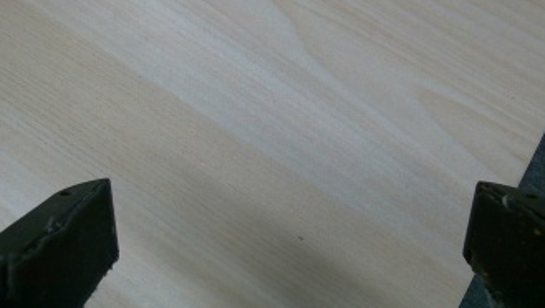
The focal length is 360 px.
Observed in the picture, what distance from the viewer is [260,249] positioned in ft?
0.492

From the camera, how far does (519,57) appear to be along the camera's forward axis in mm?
181

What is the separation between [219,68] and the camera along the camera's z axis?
0.557ft

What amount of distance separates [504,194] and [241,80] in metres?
0.118

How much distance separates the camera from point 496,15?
0.186m

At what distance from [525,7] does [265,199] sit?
0.536 ft

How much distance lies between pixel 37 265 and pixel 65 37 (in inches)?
5.75

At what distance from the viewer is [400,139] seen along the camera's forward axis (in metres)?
0.166

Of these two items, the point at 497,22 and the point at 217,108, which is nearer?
the point at 217,108

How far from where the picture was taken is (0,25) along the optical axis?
6.66 inches

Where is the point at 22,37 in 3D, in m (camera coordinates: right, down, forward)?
(-0.120, -0.056, 0.168)

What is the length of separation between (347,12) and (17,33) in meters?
0.160

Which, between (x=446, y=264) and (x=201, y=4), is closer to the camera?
(x=446, y=264)

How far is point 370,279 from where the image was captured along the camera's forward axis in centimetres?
15.0

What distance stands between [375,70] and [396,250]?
84 millimetres

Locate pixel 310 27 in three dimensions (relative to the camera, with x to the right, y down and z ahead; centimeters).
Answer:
(1.8, -6.1, 17.8)

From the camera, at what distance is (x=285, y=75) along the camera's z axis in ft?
0.561

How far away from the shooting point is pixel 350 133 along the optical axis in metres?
0.165

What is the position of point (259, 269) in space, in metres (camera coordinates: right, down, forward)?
(-0.006, 0.048, 0.148)

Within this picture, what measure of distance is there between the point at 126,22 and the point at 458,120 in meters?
0.163
